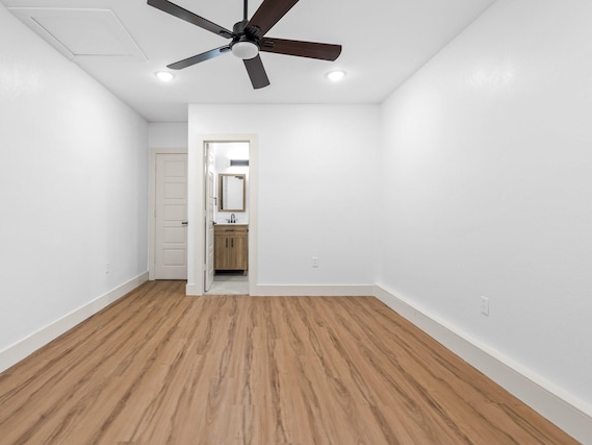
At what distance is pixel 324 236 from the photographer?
383 centimetres

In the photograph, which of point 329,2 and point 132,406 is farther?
point 329,2

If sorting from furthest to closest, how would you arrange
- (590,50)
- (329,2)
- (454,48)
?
(454,48) → (329,2) → (590,50)

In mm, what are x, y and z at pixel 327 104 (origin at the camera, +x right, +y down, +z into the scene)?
(410, -1561, 3808)

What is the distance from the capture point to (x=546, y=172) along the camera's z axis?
1620mm

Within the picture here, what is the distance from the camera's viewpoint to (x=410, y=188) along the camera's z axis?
309 centimetres

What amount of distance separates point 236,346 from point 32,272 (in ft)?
5.61

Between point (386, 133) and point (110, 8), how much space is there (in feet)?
9.86

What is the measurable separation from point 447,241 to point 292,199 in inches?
76.7

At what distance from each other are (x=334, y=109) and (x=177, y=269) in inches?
135

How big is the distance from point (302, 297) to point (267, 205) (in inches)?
50.4

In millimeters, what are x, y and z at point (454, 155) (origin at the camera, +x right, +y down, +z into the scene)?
(1300, -549, 2390)

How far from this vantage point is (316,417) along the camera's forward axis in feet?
4.99

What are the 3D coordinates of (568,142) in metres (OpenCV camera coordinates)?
(1.40, -0.41, 1.51)

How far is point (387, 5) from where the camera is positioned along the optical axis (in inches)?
79.7

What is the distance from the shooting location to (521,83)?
1771 mm

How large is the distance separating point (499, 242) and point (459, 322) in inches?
30.2

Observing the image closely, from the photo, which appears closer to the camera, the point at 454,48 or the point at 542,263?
the point at 542,263

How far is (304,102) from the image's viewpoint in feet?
12.3

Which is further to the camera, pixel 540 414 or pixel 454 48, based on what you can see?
pixel 454 48

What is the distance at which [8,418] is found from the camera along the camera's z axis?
1.46 m

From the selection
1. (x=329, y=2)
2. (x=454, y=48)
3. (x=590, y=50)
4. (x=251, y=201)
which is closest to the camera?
(x=590, y=50)

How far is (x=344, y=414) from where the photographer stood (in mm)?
1549
